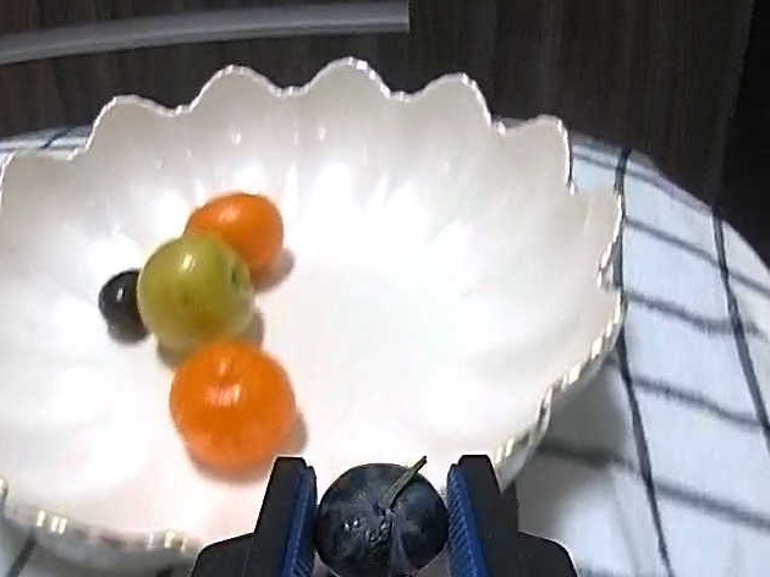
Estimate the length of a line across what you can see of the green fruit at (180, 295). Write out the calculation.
Real span ~ 4.6 cm
Opposite edges: (140, 310), (248, 272)
Span in the image = sqrt((248 - 140)**2 + (310 - 272)**2) = 114 px
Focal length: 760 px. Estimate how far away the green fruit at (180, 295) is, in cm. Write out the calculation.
Distance from the camera = focal length * real span / span in the image = 760 * 4.6 / 114 = 30.7 cm
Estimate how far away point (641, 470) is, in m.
0.251
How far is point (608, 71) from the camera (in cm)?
86.4
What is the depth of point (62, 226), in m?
0.346
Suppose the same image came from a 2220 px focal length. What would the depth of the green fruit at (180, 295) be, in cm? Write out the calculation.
Distance from the camera = focal length * real span / span in the image = 2220 * 4.6 / 114 = 89.6 cm
